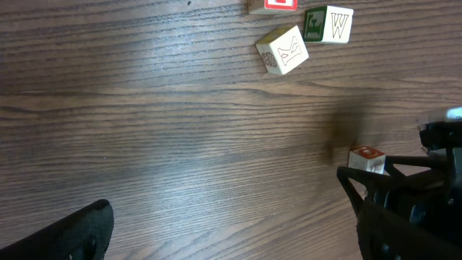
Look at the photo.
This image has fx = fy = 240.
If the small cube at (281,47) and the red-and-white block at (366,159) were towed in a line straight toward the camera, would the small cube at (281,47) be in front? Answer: Yes.
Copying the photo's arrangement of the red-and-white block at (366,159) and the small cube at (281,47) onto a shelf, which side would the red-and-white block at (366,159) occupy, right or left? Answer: Right.
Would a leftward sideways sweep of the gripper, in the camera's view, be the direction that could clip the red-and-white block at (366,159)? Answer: No.
